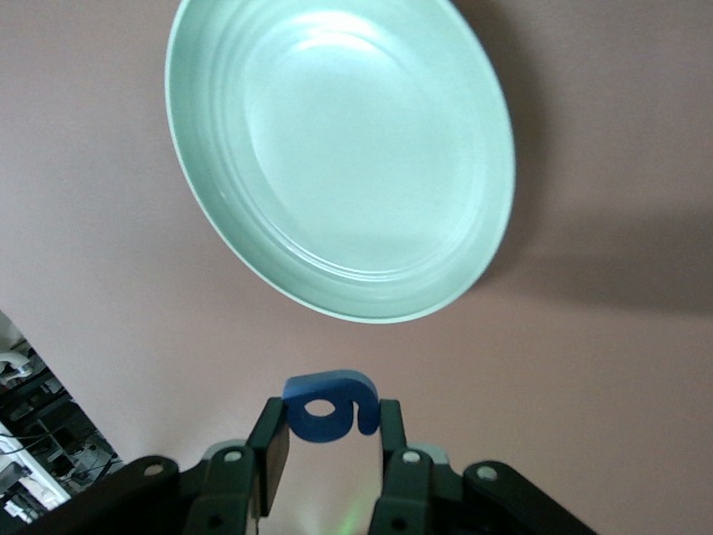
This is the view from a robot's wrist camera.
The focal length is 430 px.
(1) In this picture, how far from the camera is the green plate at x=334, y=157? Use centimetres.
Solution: 24.1 cm
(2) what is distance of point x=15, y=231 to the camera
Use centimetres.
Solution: 50.0 cm
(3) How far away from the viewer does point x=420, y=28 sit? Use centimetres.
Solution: 17.8 cm
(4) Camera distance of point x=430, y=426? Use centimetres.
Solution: 34.2 cm
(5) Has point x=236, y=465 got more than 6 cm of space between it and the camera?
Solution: yes
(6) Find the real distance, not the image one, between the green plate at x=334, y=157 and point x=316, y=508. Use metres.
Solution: 0.477 m
